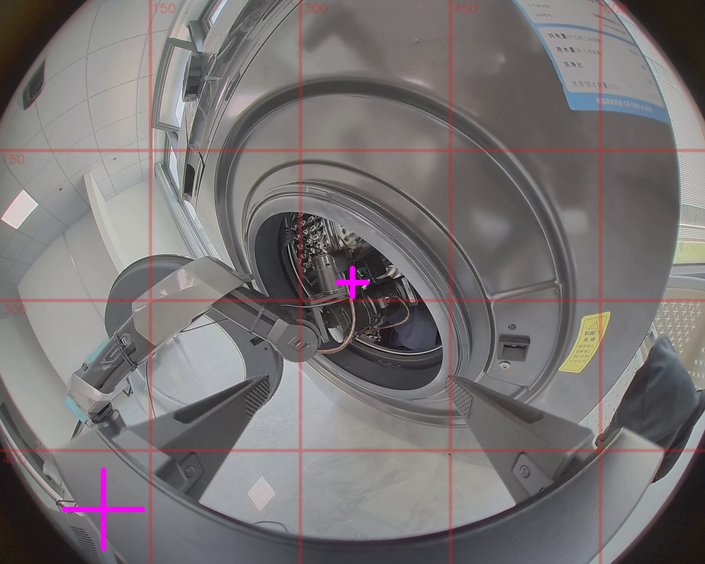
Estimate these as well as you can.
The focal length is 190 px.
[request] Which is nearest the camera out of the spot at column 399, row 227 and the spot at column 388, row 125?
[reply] the spot at column 388, row 125
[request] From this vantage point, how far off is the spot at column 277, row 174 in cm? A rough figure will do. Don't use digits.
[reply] fifteen centimetres
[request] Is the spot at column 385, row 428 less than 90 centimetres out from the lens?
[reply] yep
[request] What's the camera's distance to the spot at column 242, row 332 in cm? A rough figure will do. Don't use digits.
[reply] thirty-three centimetres
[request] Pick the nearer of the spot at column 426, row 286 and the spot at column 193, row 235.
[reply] the spot at column 426, row 286
